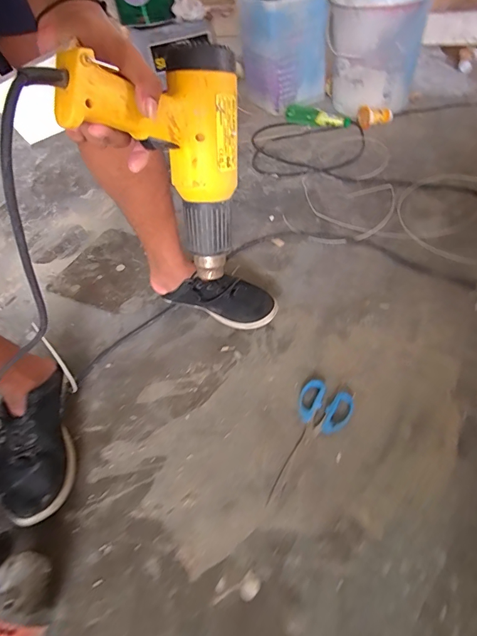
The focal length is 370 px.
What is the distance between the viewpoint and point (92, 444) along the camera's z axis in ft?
2.109

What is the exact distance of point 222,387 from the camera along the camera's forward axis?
0.675 metres

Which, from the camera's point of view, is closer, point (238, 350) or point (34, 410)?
point (34, 410)

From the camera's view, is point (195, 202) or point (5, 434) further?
point (5, 434)

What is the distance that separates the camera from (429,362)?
63.8 cm

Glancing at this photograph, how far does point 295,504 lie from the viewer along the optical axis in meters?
0.547

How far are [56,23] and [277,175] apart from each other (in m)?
0.847

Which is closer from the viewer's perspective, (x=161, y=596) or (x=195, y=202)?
(x=195, y=202)

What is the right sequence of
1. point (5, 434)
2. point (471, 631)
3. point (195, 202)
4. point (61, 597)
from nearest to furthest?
point (195, 202), point (471, 631), point (61, 597), point (5, 434)

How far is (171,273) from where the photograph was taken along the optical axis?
71.9 cm

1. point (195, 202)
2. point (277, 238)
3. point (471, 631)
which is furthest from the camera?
point (277, 238)

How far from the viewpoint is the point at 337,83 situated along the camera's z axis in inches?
47.35

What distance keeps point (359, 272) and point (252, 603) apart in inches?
23.54

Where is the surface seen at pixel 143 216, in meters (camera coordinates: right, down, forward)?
(-0.157, -0.171, 0.616)

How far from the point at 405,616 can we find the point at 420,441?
21.2cm

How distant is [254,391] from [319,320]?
196mm

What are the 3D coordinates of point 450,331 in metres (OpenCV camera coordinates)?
(0.391, 0.023, 0.675)

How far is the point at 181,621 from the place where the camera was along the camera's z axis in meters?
0.495

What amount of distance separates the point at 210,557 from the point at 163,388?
0.877 feet

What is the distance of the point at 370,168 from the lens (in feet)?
3.486

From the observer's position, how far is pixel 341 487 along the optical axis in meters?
0.554

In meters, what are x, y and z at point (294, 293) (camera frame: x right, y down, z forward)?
(0.121, -0.054, 0.789)

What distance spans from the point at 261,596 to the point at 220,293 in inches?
18.10
